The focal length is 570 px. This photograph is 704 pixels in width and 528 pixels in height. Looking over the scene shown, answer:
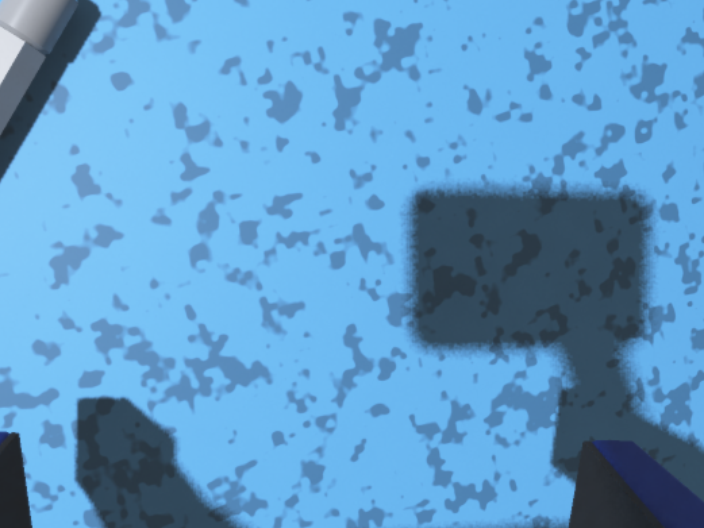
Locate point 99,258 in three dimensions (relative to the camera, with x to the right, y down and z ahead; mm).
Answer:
(-54, -1, 119)

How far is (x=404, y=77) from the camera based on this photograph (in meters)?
0.131

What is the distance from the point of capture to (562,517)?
0.155 m

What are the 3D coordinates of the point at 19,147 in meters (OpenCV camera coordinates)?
(-0.068, -0.024, 0.112)

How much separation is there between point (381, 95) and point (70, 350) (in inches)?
3.48

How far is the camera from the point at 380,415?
139 millimetres

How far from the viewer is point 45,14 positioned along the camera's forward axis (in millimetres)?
102

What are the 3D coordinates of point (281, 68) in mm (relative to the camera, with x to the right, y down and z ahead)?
(-15, -42, 124)

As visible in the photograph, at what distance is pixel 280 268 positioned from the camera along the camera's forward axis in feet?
0.422

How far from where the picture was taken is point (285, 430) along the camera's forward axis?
133mm

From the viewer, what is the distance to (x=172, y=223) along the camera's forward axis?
0.399ft

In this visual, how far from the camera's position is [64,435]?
0.395 feet

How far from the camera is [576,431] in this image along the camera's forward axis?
15.3 cm
